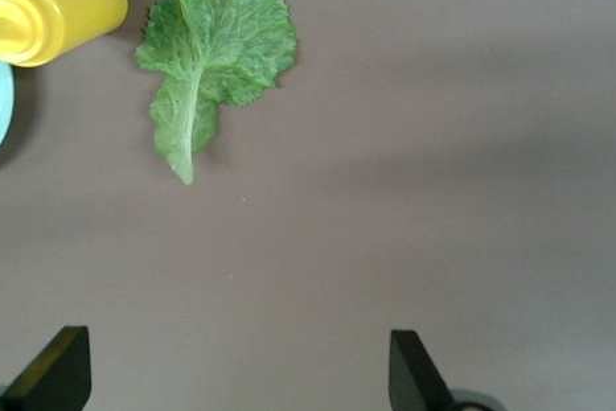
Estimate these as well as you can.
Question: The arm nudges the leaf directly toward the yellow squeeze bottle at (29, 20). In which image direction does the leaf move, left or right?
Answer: left

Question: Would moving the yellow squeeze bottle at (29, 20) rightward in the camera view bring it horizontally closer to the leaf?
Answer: yes

